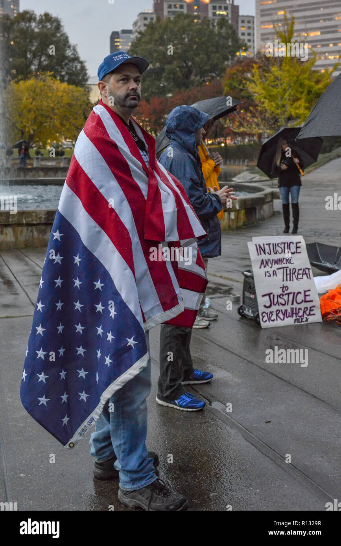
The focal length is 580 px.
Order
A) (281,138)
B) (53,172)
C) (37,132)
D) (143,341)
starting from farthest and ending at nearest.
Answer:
(37,132) → (53,172) → (281,138) → (143,341)

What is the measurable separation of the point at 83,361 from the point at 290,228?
1039 cm

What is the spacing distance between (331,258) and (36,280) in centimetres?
399

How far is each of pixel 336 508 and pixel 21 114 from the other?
45.8m

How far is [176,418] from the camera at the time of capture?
12.4ft

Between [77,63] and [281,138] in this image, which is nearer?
[281,138]

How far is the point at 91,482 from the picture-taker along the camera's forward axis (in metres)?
3.03

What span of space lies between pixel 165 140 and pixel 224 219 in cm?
737

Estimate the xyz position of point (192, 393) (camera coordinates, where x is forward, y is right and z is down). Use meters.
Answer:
(4.16, 0.16, 0.87)

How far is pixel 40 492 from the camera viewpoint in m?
2.92

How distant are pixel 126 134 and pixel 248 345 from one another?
2933mm

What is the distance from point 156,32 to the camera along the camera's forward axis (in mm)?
66875

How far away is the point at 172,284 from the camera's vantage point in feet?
9.18

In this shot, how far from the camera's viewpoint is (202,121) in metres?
4.21

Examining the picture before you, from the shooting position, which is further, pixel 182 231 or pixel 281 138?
pixel 281 138

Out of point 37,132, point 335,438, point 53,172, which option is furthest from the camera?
point 37,132

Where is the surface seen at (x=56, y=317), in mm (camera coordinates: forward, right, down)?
(2689, -527, 204)

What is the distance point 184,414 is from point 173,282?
4.44ft

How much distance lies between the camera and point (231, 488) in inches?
116

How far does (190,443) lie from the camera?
3.45 m

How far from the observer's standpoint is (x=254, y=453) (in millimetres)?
3299

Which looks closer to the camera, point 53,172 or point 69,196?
point 69,196

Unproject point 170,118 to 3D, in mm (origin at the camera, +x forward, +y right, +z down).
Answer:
(4211, 3, -1123)
